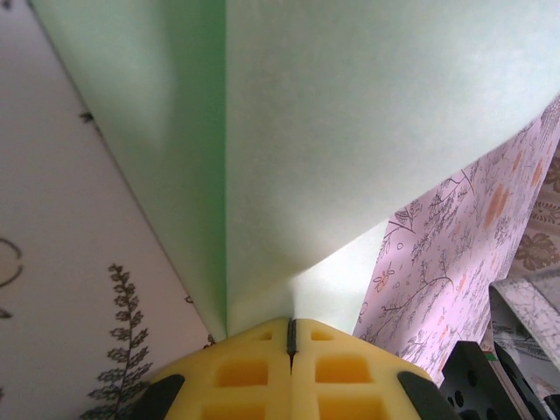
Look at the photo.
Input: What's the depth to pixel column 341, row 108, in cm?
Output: 7.2 cm
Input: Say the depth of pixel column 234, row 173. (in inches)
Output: 2.5 in
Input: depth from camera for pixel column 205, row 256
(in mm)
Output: 66 mm
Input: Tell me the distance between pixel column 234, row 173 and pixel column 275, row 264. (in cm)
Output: 2.6 cm
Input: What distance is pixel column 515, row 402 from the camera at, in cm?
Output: 13.0 cm
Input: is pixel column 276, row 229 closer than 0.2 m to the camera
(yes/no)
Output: yes
